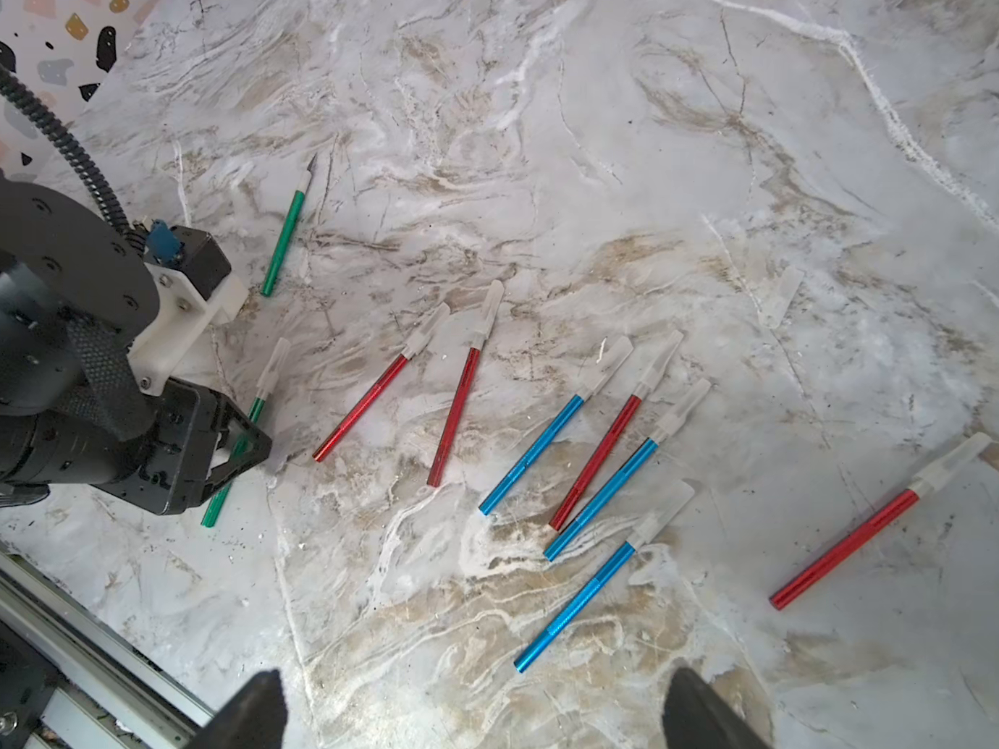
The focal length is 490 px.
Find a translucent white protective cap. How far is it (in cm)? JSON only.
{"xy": [599, 373], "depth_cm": 31.8}
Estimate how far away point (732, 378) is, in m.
0.308
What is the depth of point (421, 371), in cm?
35.5
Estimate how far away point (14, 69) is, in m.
0.525
